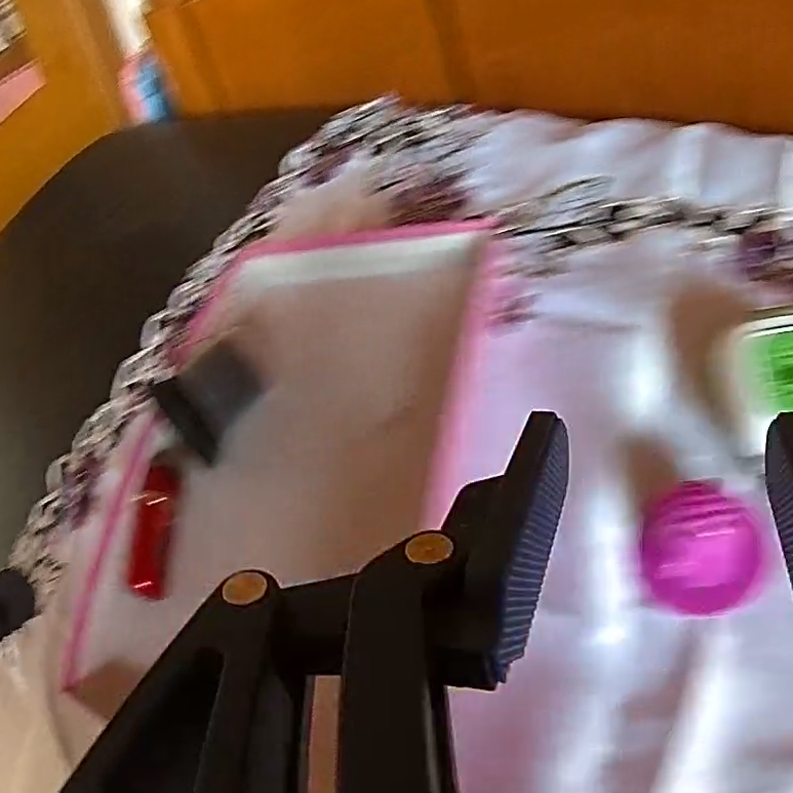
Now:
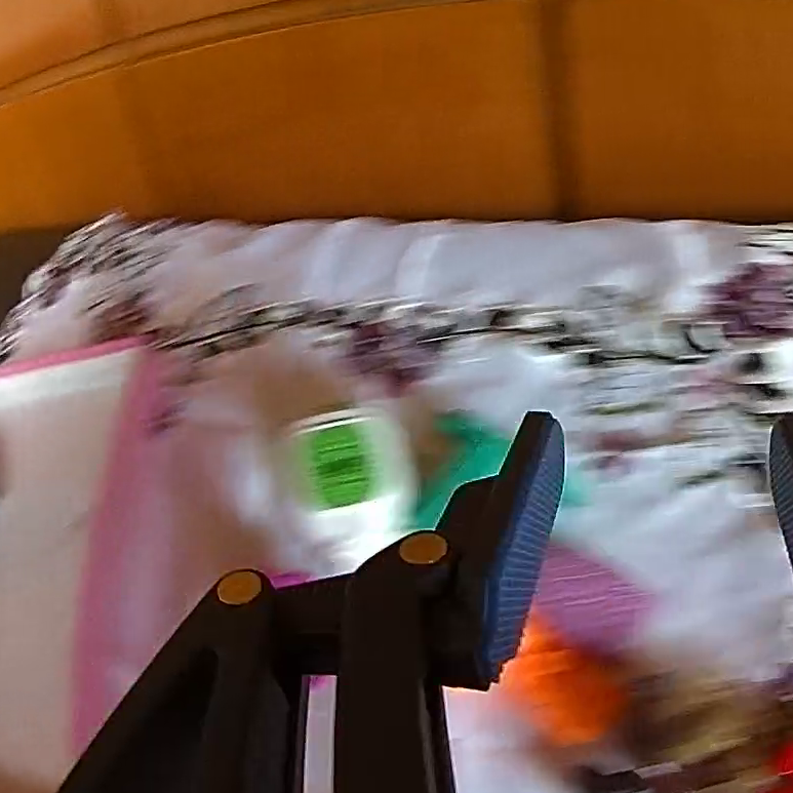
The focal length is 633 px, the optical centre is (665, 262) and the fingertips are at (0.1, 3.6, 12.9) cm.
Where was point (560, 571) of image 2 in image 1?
out of view
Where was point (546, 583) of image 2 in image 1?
out of view
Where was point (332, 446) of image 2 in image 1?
[790, 351]
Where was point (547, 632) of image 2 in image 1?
out of view
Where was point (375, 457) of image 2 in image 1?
out of view
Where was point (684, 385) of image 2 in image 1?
out of view
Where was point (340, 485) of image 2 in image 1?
out of view
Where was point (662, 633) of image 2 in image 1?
out of view
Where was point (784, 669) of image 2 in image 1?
out of view
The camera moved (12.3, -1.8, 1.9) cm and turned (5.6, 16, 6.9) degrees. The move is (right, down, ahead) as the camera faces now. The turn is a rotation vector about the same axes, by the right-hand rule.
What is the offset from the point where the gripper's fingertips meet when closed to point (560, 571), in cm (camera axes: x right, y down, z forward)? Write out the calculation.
In image 1: out of view, so can't triangulate
Depth ≈ 21.4 cm
Right of the camera ≈ -3.9 cm
Down from the camera ≈ 11.6 cm
From the fingertips = (right, down, depth) - fingertips = (-3.9, 11.6, 21.4) - (0.1, 3.6, 12.9) = (-4.0, 8.0, 8.5) cm
Would closing now pinch that exact spot? no
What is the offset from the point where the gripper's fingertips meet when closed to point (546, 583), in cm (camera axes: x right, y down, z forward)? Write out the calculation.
In image 1: out of view, so can't triangulate
Depth ≈ 21.0 cm
Right of the camera ≈ -4.4 cm
Down from the camera ≈ 11.9 cm
From the fingertips = (right, down, depth) - fingertips = (-4.4, 11.9, 21.0) - (0.1, 3.6, 12.9) = (-4.5, 8.3, 8.1) cm
Would closing now pinch that exact spot? no
